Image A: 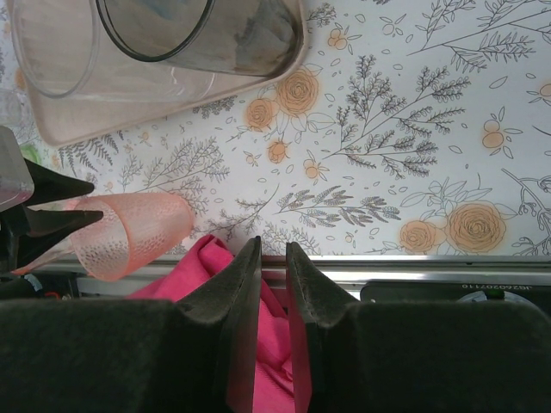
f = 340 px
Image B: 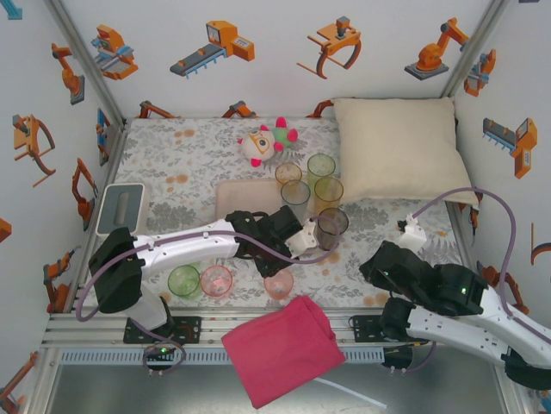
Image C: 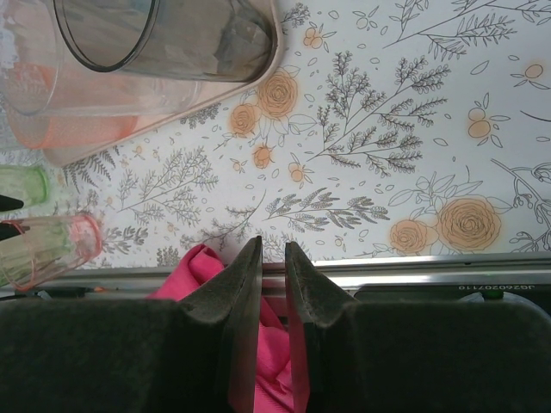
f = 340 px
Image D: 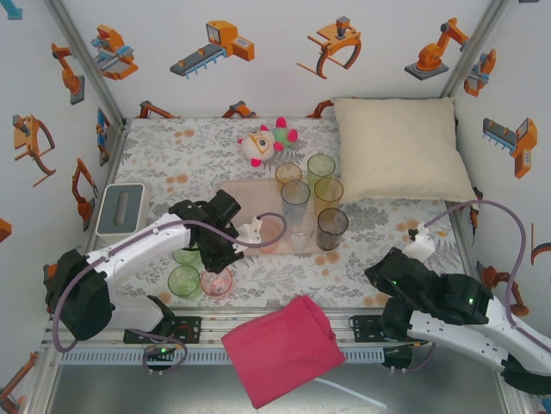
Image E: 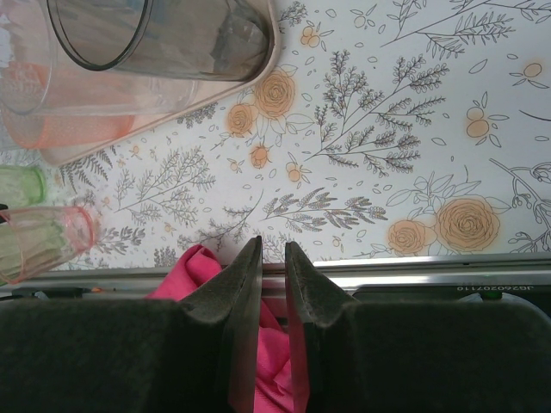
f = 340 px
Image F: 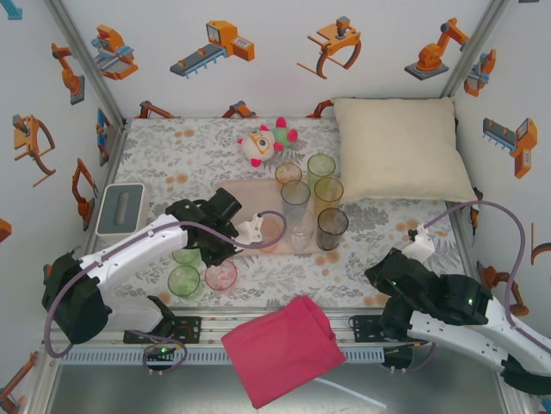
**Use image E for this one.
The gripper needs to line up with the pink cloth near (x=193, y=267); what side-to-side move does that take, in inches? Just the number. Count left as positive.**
3.0

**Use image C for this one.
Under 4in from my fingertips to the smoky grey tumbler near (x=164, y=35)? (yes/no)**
No

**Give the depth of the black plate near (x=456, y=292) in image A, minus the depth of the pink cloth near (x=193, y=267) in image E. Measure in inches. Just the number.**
-2.0

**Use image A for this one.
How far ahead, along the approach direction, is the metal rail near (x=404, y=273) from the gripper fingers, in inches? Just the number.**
2.3

